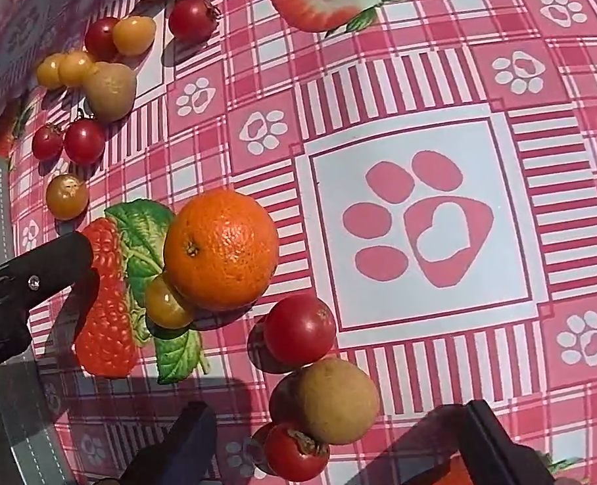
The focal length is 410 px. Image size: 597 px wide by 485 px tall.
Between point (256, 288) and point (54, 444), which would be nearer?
point (256, 288)

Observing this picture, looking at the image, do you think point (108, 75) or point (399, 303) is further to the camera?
point (108, 75)

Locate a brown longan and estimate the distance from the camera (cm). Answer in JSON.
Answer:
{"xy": [338, 399], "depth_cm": 10.9}

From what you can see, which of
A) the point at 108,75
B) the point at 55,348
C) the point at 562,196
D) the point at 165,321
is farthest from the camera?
the point at 55,348

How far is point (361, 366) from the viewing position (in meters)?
0.13

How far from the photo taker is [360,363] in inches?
5.08

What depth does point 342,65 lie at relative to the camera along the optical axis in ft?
0.47

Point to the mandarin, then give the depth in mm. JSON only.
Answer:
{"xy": [221, 248], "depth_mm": 117}

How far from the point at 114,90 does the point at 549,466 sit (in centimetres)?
23.1

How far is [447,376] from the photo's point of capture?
0.383 ft

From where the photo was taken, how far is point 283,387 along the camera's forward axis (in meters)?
0.14

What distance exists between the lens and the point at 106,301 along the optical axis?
0.571 ft

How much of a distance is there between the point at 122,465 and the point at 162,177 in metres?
0.14

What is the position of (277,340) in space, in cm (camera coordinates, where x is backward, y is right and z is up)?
(-12.2, -0.7, -3.0)

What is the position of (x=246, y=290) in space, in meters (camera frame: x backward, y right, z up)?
(-0.121, -0.016, -0.014)

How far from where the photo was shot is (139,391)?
0.16 meters

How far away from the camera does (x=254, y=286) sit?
0.401ft

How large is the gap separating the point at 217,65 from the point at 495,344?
0.16m

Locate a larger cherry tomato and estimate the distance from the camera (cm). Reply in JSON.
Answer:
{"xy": [300, 329], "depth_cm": 11.9}

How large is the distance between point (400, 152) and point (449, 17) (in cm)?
6.2
